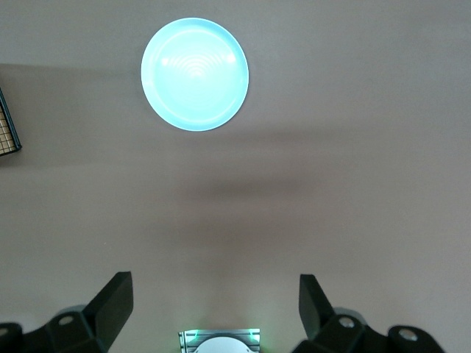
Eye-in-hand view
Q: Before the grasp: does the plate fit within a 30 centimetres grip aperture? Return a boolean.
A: true
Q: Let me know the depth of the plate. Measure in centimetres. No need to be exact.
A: 50 centimetres
